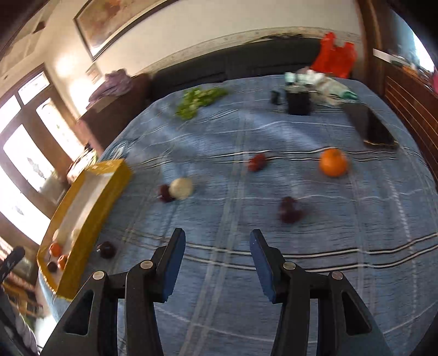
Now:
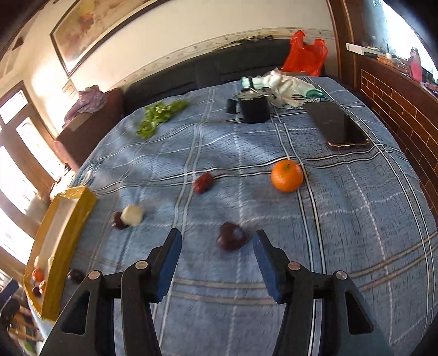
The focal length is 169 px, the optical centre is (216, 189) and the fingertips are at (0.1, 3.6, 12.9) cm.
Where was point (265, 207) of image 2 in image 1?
[317, 187]
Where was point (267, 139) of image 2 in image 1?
[312, 130]
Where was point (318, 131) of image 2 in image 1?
[355, 129]
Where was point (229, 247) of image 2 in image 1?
[287, 220]
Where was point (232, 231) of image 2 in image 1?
[291, 205]
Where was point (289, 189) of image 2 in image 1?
[337, 174]
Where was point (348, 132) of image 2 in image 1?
[379, 133]
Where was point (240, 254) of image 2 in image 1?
[298, 227]
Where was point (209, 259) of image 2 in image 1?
[266, 231]
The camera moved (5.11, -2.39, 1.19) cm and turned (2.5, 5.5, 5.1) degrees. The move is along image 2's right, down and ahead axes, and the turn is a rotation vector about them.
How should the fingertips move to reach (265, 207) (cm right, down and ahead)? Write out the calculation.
In image 1: (317, 187)
Lens distortion: too large to triangulate
Depth ≈ 18.3 cm
Right of the camera ≈ 5.5 cm
Down from the camera ≈ 2.0 cm
From the fingertips = (right, down, depth) − fingertips = (5.5, 2.0, 18.3) − (0.1, 3.6, 12.9) = (5.4, -1.6, 5.4) cm
If I closed now, would that point be between the fingertips? no
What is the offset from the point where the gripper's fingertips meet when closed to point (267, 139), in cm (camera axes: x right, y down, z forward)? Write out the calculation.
In image 1: (312, 130)
Lens distortion: too large to triangulate
Depth ≈ 24.4 cm
Right of the camera ≈ 7.8 cm
Down from the camera ≈ -7.7 cm
From the fingertips = (right, down, depth) − fingertips = (7.8, -7.7, 24.4) − (0.1, 3.6, 12.9) = (7.7, -11.3, 11.5) cm
If I closed now, would that point be between the fingertips? no
